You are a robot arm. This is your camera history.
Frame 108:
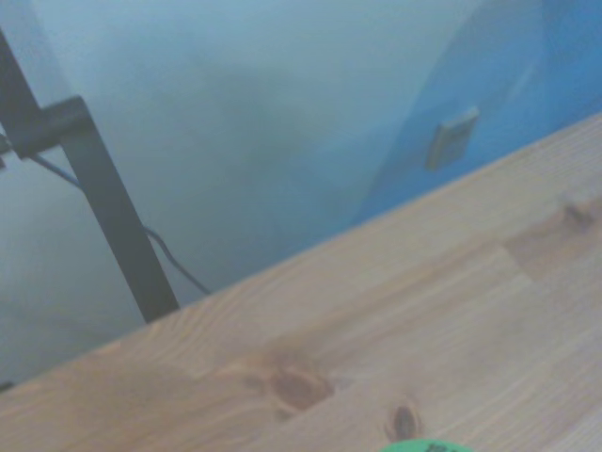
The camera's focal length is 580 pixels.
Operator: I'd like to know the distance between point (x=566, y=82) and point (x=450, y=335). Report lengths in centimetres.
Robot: About 92.4 centimetres.
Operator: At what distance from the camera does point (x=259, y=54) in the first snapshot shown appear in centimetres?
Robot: About 64.9 centimetres.
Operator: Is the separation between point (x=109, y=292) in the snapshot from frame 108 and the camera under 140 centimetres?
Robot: Yes.
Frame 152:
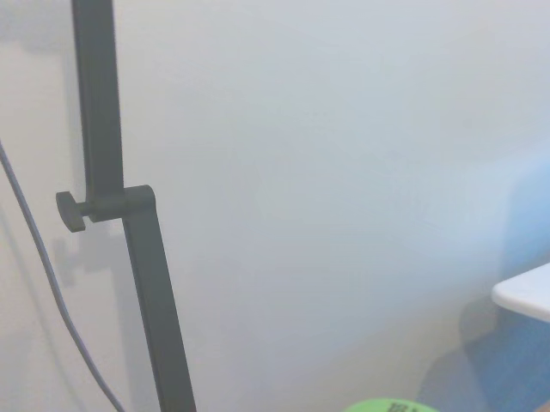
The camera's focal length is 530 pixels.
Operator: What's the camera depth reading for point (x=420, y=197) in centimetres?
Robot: About 84.9 centimetres.
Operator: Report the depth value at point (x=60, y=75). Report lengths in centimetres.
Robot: About 48.8 centimetres.
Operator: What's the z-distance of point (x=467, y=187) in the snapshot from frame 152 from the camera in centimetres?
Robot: About 92.6 centimetres.
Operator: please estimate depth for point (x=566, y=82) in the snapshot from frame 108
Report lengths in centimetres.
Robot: About 110.5 centimetres.
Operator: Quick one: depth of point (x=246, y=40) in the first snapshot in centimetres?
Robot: About 62.4 centimetres.
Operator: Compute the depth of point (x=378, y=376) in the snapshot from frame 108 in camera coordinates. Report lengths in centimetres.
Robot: About 33.6 centimetres.
